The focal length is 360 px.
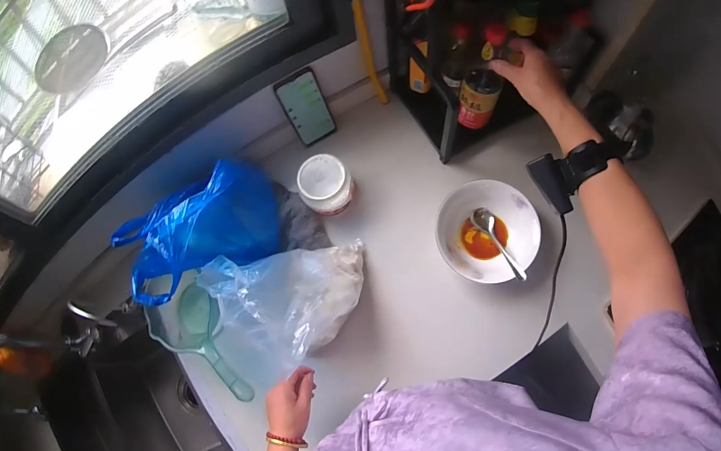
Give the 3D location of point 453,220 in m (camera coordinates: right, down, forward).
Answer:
(0.160, -0.009, 0.598)

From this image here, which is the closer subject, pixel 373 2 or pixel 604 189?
pixel 604 189

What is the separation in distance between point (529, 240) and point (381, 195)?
11.15 inches

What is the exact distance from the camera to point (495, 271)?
1.785 ft

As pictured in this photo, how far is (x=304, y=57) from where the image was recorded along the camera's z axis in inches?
21.73

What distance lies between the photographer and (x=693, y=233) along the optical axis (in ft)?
1.613

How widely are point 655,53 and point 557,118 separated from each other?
0.557 metres

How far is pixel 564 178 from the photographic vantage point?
0.336 m

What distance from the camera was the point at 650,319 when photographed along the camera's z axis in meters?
0.200

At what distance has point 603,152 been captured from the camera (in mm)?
302

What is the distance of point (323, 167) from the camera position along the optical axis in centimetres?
61.0

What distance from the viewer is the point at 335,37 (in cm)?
53.5

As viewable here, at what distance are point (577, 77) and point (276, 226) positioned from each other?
66.6cm

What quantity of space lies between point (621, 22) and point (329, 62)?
53.0 cm

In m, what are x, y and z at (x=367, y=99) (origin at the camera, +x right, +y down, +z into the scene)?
(0.008, -0.258, 0.706)

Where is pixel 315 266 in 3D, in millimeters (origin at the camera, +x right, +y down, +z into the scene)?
(-71, 64, 556)

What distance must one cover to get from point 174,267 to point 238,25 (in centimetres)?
46.3

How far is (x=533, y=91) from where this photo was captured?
35.3 cm

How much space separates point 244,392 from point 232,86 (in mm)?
491

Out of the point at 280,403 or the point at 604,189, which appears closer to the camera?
the point at 604,189
